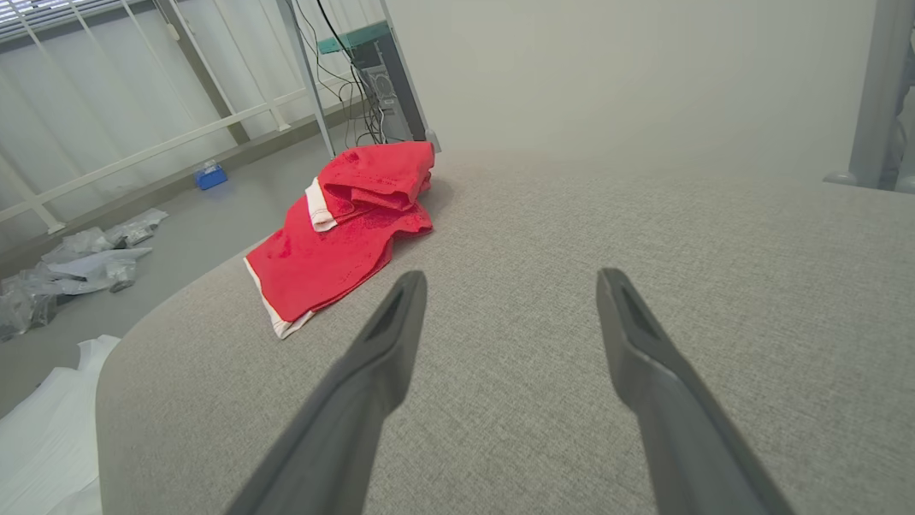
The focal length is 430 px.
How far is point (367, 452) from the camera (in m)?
0.070
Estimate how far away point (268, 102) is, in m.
2.044
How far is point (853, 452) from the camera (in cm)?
14.6
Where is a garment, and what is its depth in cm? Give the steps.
Location: (340, 237)
Opposite edges: (259, 289), (434, 154)
Span in pixels = √((434 − 259)² + (289 − 154)²) = 221 px
True span ≈ 19.0 cm
Distance from the camera = focal length × true span / span in pixels = 430 × 19.0 / 221 = 37.0 cm
